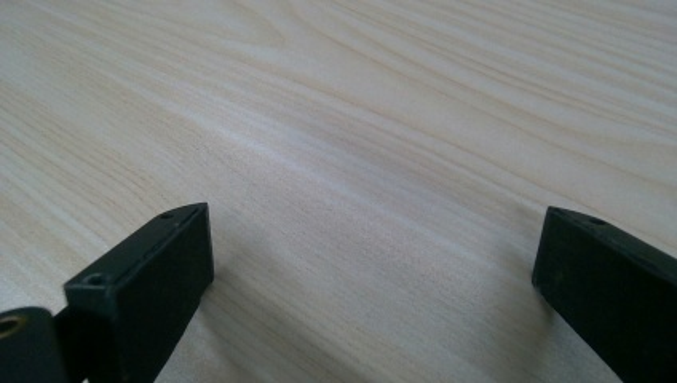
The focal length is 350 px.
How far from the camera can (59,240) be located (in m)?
0.103

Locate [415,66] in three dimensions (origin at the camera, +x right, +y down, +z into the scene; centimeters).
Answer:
(3.1, -4.9, 13.7)

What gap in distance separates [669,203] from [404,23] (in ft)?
0.376

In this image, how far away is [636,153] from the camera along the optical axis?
4.64 inches

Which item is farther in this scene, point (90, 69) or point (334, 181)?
point (90, 69)

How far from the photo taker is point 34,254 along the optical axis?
10.1 cm

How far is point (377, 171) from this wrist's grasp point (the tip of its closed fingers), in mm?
14

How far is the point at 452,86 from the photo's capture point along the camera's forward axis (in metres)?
0.132

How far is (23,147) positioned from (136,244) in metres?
0.095

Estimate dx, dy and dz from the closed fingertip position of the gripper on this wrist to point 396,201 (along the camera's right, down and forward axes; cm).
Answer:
(1.0, -0.3, -0.3)

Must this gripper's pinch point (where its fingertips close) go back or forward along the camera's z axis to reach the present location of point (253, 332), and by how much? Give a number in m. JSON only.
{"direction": "back", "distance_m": 0.020}

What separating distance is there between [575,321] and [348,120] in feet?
0.286

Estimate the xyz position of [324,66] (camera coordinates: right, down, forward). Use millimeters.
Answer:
(-5, -49, 136)

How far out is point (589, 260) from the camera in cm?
6.9

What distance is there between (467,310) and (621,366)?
3.5 cm

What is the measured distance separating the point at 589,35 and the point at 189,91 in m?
0.165

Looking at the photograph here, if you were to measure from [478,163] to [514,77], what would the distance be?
45 millimetres

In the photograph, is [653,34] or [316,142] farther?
[653,34]

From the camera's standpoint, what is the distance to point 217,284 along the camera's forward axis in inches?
3.85

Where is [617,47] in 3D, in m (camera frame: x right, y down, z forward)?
(0.115, -0.059, 0.142)

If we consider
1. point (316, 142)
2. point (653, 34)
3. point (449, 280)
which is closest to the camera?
point (449, 280)

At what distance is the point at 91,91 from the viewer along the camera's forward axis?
0.130 meters

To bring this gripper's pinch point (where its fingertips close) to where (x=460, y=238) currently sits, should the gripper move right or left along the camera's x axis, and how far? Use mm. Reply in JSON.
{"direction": "right", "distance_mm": 28}

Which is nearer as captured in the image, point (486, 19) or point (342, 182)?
point (342, 182)

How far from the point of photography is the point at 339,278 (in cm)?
9.9

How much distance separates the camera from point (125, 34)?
144 millimetres

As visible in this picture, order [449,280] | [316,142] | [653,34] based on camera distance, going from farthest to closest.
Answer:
1. [653,34]
2. [316,142]
3. [449,280]
